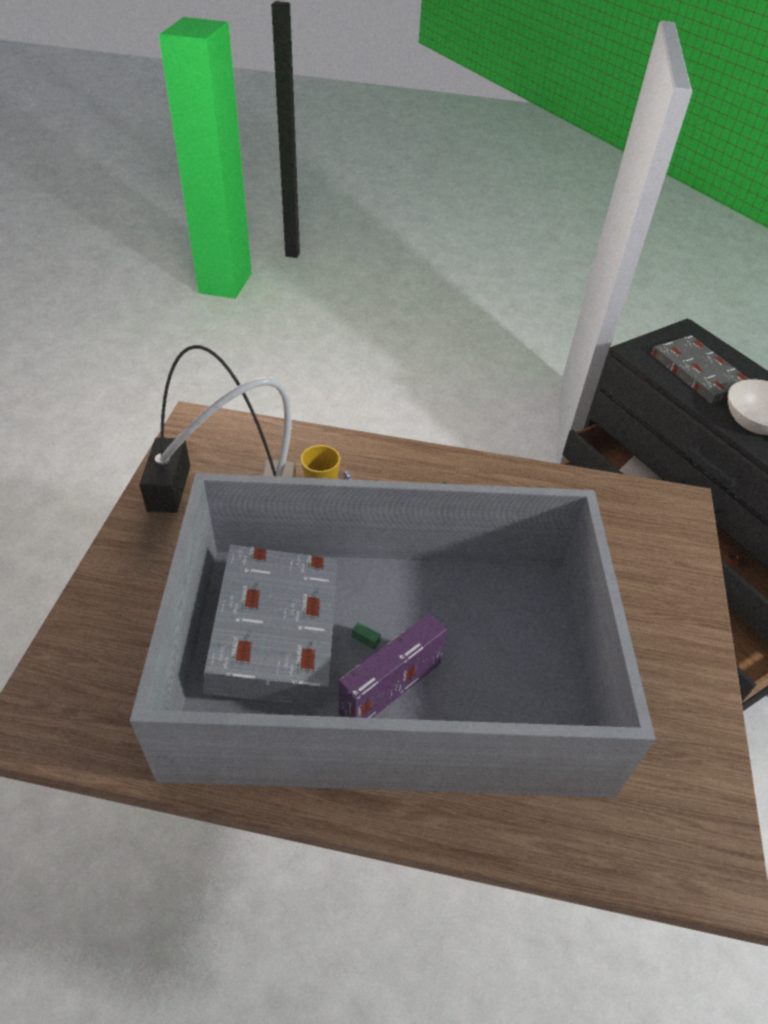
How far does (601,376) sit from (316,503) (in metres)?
1.18

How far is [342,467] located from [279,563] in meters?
0.31

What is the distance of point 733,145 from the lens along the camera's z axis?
3.71 meters

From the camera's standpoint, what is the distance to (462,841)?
3.070ft

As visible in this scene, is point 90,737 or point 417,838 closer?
point 417,838

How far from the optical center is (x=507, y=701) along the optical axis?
1.07 metres

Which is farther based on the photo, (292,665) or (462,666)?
(462,666)

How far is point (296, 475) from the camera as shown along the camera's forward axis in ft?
4.46

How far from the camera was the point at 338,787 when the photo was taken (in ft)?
3.19

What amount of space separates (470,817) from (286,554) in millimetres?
456

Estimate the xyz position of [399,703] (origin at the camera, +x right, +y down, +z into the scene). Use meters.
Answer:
(0.022, 0.271, 1.057)

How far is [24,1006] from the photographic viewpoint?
140.2 centimetres

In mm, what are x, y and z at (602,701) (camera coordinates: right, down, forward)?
(295, 256, 1007)

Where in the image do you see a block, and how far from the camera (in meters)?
(366, 635), 1.107 meters

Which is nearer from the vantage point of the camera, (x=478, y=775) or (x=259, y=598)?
(x=478, y=775)

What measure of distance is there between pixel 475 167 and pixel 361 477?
327.7 centimetres

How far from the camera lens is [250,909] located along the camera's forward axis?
153.2cm

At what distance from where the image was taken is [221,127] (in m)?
2.61
